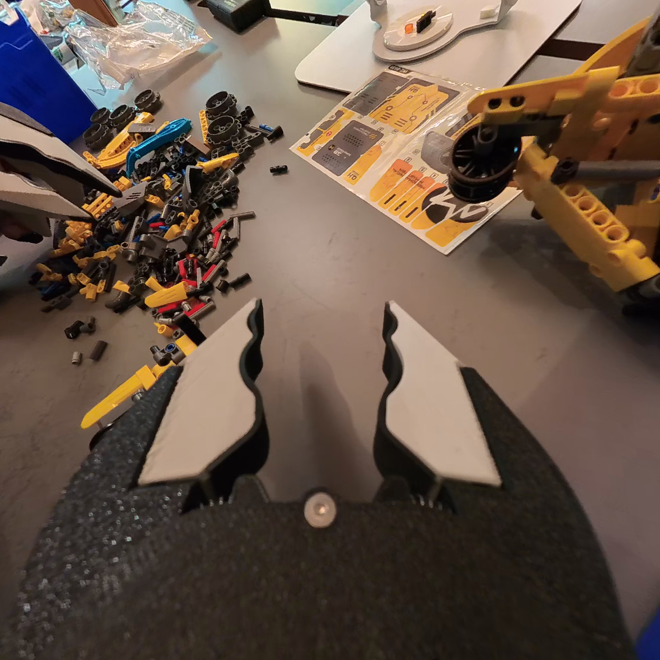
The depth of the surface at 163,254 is 9.8 in.
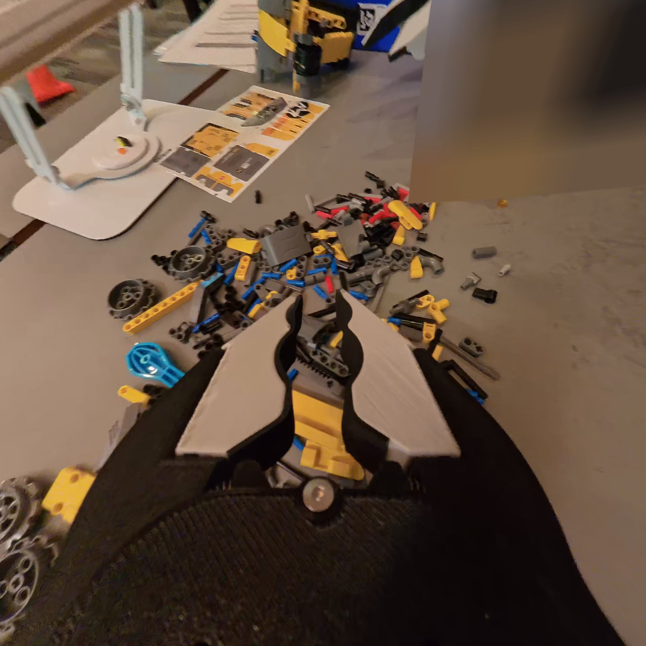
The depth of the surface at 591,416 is 6.6 in.
